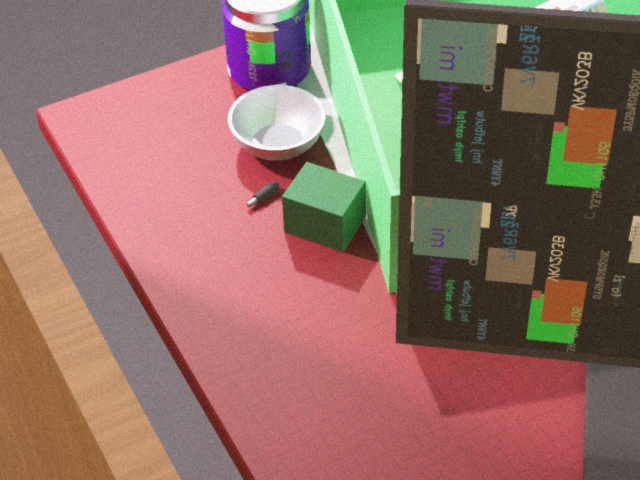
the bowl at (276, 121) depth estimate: 1.4m
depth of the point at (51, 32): 2.6m
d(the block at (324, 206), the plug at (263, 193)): 0.1m
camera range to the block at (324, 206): 1.3m
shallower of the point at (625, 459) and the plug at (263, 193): The point at (625, 459)
